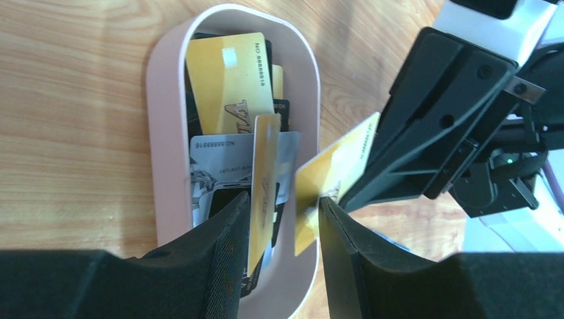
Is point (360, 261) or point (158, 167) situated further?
point (158, 167)

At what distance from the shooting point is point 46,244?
133 mm

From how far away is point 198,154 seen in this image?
0.15 meters

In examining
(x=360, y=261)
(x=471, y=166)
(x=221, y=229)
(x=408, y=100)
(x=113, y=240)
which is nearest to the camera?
(x=360, y=261)

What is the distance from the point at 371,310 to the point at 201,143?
118 millimetres

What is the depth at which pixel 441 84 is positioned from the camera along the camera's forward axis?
0.18m

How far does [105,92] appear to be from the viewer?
0.476ft

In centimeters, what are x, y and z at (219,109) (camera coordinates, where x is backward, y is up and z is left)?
(-16.2, 2.7, 3.4)

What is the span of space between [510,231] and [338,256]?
0.28m

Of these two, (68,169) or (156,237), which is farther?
(156,237)

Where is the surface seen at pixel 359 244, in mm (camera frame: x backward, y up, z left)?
(-83, -24, -22)

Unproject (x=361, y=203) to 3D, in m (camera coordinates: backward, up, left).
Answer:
(-0.183, -0.028, -0.049)

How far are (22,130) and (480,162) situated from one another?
30.5 centimetres

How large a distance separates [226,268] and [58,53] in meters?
0.12

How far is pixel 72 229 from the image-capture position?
0.14m

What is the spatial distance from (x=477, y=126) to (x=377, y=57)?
18.0 cm

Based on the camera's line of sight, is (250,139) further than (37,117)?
Yes

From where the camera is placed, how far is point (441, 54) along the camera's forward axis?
0.572 feet

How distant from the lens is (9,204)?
0.12 m

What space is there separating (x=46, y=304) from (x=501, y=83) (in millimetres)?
201

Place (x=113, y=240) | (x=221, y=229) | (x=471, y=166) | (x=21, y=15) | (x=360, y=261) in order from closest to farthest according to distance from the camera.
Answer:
1. (x=360, y=261)
2. (x=221, y=229)
3. (x=21, y=15)
4. (x=113, y=240)
5. (x=471, y=166)

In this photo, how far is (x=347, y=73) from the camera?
30.1 cm

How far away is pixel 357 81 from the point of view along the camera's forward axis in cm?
31.6
